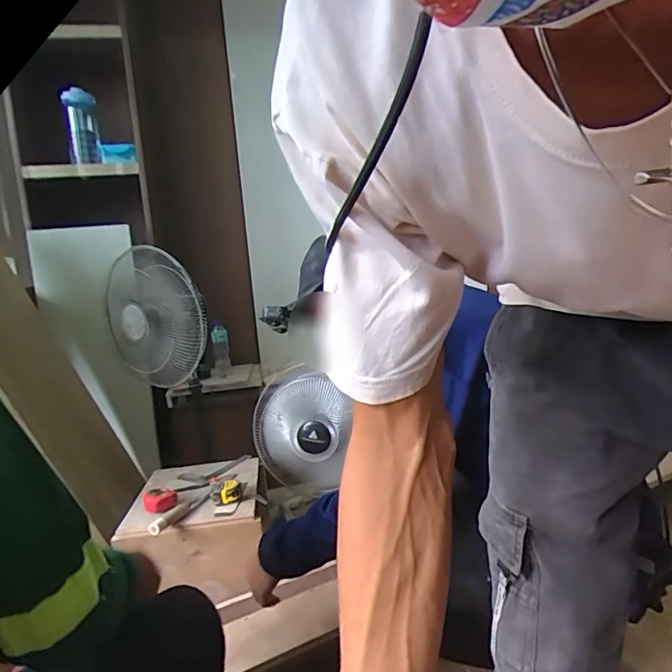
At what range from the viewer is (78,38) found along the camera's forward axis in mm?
1848

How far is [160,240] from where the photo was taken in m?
1.688

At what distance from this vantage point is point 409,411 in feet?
1.082

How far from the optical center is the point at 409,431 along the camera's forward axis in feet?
1.087

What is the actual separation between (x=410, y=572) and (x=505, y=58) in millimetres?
293

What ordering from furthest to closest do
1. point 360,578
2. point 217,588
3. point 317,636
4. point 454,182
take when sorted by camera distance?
1. point 217,588
2. point 317,636
3. point 360,578
4. point 454,182

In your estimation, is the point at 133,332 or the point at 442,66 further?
the point at 133,332

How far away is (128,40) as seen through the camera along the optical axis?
1641 mm

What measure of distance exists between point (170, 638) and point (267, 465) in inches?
31.72

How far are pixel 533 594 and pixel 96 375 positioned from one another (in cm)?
163.9

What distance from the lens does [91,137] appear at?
1.678 meters

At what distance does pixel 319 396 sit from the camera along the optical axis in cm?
151.3

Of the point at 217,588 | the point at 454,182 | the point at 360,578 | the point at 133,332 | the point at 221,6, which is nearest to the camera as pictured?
the point at 454,182

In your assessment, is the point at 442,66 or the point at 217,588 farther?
the point at 217,588

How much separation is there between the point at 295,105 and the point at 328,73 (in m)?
0.034

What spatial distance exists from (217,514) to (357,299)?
0.946 m

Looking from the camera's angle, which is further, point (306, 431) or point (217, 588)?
point (306, 431)

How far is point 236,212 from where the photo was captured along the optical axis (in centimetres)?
200.7

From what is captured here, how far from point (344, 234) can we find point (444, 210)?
6.0cm

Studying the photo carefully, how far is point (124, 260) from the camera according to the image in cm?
143.0

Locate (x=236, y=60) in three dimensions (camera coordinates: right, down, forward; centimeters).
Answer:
(-43.4, -119.9, 207.8)

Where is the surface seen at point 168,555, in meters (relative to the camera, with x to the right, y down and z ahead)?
(-0.359, 0.469, 1.019)

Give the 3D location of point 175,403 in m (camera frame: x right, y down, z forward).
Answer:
(-0.584, 0.245, 1.729)
